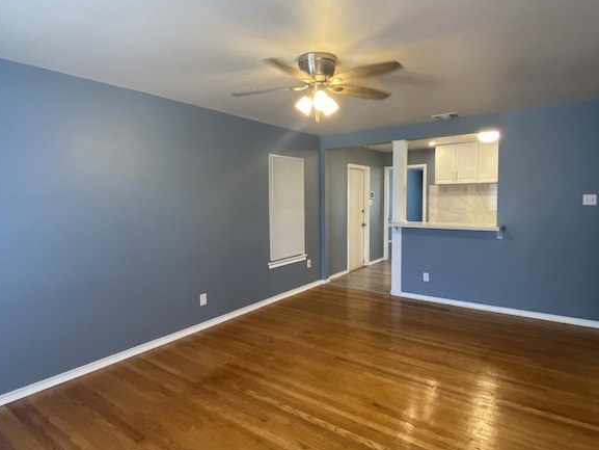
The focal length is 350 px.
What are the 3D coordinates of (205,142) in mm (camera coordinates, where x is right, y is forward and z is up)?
(-1015, 3801, 885)

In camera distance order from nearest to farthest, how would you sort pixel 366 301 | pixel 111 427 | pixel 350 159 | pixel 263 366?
pixel 111 427, pixel 263 366, pixel 366 301, pixel 350 159

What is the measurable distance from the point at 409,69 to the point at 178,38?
163 cm

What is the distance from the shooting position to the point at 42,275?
267 centimetres

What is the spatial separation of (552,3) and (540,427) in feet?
7.79

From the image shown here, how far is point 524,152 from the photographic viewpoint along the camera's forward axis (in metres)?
3.90

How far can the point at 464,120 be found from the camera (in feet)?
13.8

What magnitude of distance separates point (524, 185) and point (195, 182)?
368cm

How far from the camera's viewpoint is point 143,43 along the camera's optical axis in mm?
2201

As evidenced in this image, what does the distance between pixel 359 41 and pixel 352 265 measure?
495 cm

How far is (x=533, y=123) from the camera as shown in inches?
151

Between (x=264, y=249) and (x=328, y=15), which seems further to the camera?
(x=264, y=249)

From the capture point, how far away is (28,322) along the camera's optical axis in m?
2.62

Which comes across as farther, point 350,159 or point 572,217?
point 350,159

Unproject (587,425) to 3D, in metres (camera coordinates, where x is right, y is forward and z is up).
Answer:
(1.75, 2.09, -1.22)

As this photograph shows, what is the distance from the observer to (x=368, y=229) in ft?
23.3

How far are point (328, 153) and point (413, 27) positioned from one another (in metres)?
3.73

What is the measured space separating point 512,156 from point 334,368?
313cm

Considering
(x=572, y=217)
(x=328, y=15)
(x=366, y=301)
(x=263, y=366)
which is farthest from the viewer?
(x=366, y=301)

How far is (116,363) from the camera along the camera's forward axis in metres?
3.10

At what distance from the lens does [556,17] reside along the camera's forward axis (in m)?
1.84

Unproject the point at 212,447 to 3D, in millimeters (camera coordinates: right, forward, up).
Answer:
(-502, 2043, -1284)

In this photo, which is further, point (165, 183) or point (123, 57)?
point (165, 183)
